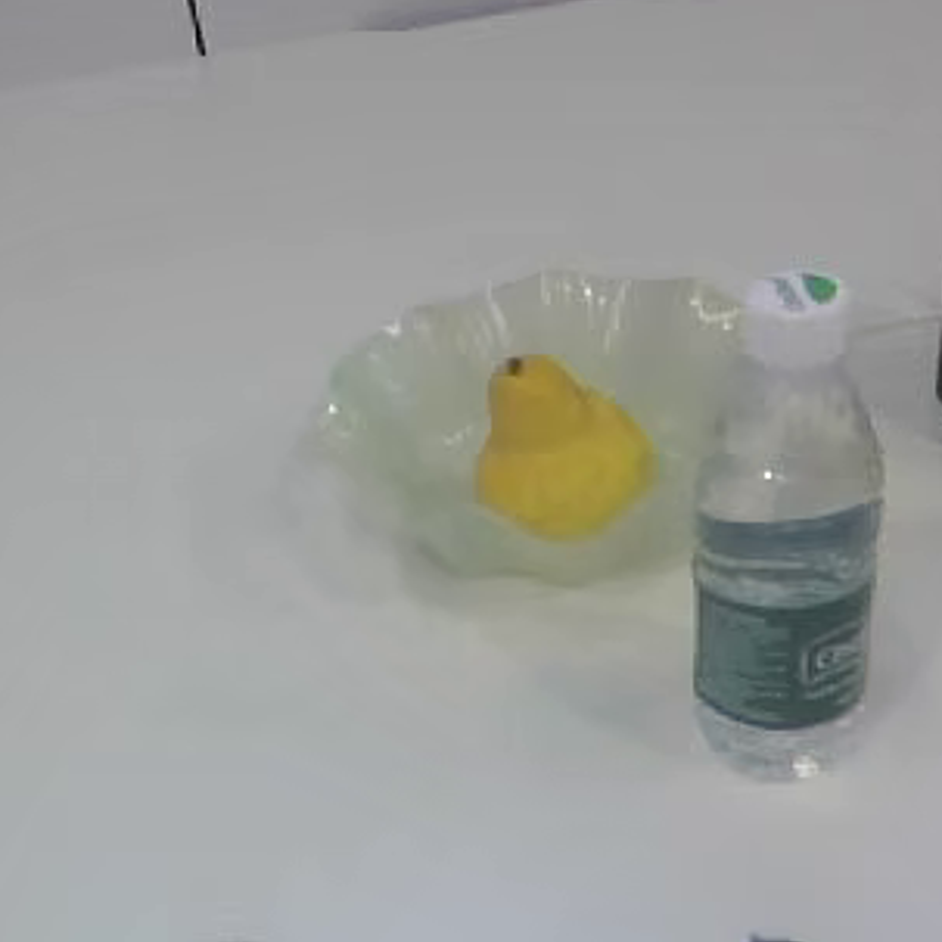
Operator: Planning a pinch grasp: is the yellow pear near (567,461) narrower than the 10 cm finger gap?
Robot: Yes
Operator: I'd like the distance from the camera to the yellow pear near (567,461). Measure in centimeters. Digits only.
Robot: 61.8
